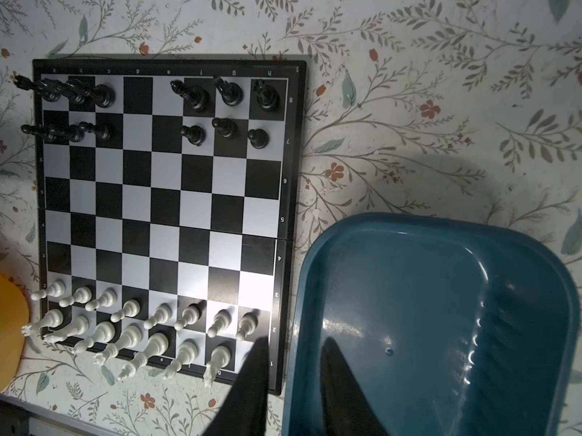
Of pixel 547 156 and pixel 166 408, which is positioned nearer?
pixel 547 156

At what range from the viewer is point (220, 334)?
23.9cm

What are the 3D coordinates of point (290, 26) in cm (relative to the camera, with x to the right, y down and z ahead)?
(-0.1, -15.9, 21.2)

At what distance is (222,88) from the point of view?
0.183 metres

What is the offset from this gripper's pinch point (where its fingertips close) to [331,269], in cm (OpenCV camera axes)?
(3.6, -0.4, 12.8)

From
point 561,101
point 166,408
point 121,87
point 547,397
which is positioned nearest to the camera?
point 547,397

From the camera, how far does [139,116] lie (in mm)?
232

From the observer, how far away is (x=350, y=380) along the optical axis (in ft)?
0.232

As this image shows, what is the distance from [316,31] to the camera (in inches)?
8.21

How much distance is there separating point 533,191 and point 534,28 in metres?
0.116

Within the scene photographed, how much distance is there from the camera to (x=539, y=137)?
0.185 metres

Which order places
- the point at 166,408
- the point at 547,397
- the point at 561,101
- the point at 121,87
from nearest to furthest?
the point at 547,397 < the point at 561,101 < the point at 121,87 < the point at 166,408

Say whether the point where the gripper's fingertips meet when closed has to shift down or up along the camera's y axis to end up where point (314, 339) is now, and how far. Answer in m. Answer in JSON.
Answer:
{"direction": "down", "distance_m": 0.058}

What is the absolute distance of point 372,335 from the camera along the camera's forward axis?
0.223 m

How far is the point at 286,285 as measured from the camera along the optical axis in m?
0.222

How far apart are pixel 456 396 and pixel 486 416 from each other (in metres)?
0.023

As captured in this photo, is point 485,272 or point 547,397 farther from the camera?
point 485,272

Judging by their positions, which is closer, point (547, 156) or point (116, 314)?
point (547, 156)

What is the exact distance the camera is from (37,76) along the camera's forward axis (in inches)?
9.87

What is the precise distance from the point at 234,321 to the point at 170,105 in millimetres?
198

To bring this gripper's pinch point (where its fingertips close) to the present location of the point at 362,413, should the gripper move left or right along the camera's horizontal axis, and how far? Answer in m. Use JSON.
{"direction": "right", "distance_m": 0.017}

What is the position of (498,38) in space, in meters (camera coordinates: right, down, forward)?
(0.162, -0.131, 0.183)

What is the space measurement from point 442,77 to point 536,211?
12.6 centimetres

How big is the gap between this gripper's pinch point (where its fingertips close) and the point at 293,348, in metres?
0.085

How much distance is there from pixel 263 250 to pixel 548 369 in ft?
0.680

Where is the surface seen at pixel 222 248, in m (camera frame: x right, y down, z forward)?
(-0.064, 0.027, 0.230)

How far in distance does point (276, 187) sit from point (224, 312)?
0.401 feet
